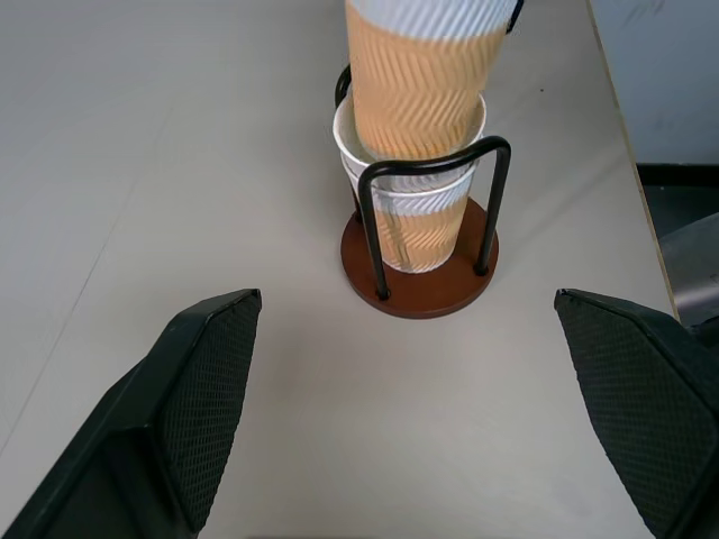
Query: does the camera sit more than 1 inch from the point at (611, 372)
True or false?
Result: true
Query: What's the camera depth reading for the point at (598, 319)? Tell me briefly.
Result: From the lens, the point at (598, 319) is about 3.4 inches away.
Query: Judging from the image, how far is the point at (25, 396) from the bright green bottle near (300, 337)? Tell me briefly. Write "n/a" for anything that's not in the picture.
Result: n/a
